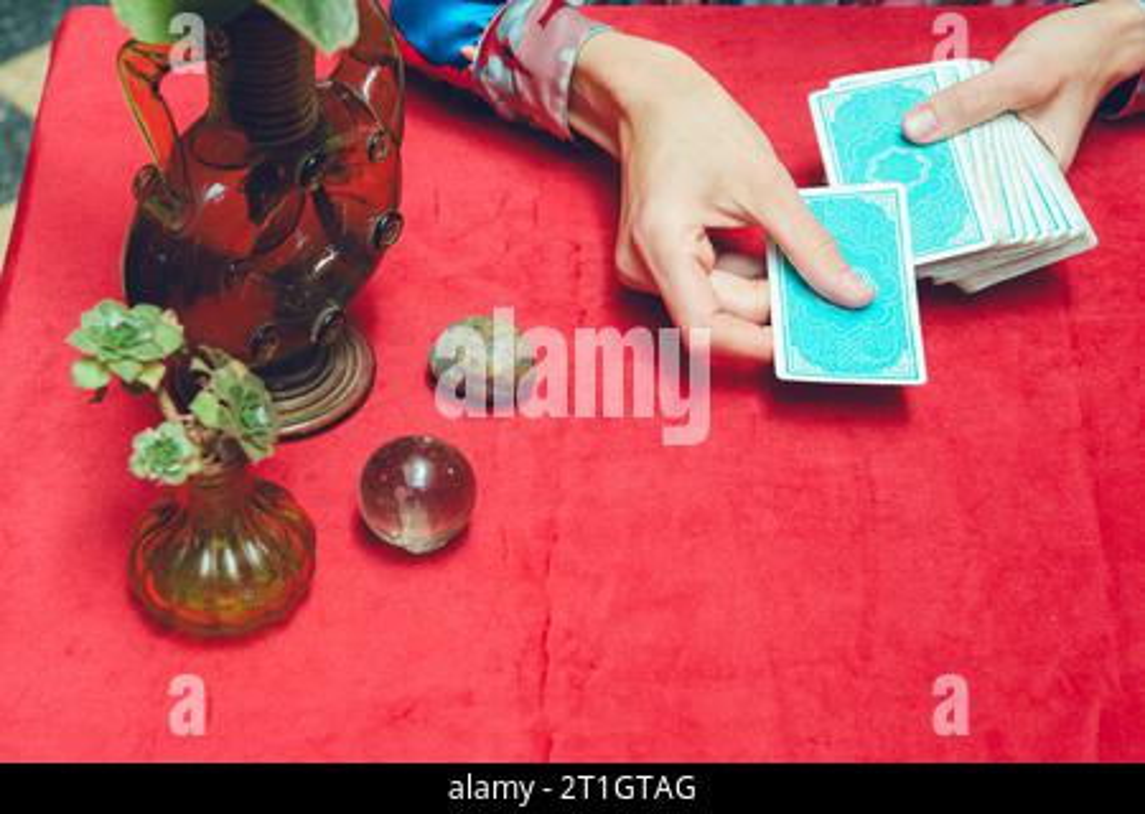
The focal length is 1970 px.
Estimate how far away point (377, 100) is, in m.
1.012
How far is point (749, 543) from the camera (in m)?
1.045
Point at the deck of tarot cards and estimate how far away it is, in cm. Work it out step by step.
Pixel: (952, 179)
Opposite edges: (825, 90), (1072, 255)
Apparent size = √((1072 - 825)² + (255 - 90)²) = 297 px
Physical size ≈ 17.2 cm
Distance from the camera = focal length · physical size / apparent size = 1970 · 17.2 / 297 = 114.1 cm
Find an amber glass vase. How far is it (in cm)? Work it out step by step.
Pixel: (222, 555)
Opposite edges: (131, 586), (311, 525)
Apparent size = √((311 - 131)² + (586 - 525)²) = 190 px
Physical size ≈ 9.4 cm
Distance from the camera = focal length · physical size / apparent size = 1970 · 9.4 / 190 = 97.5 cm
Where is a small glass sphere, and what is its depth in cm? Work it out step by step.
Pixel: (418, 494)
Opposite edges: (372, 530), (464, 456)
Apparent size = √((464 - 372)² + (530 - 456)²) = 118 px
Physical size ≈ 5.9 cm
Distance from the camera = focal length · physical size / apparent size = 1970 · 5.9 / 118 = 98.5 cm
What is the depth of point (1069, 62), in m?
1.180
